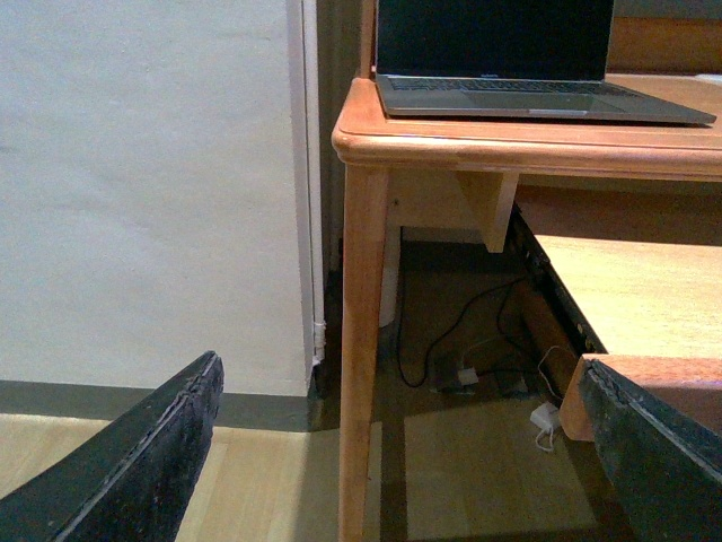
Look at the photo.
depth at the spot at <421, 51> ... 0.558 meters.
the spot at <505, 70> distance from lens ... 0.572 meters.
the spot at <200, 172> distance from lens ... 0.694 meters.
